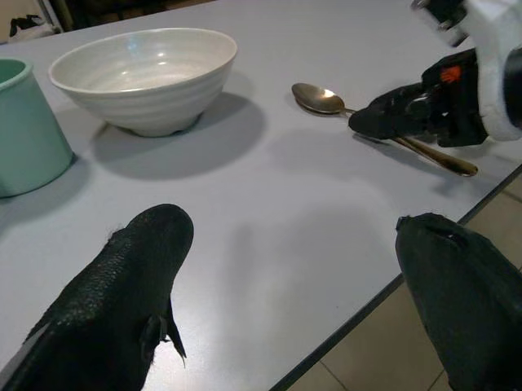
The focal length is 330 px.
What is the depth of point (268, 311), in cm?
18.0
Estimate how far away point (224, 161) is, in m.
0.279
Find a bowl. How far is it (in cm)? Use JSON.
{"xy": [148, 81], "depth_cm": 34.7}
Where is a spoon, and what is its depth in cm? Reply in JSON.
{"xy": [316, 99], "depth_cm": 33.4}
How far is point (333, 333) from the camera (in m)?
0.166
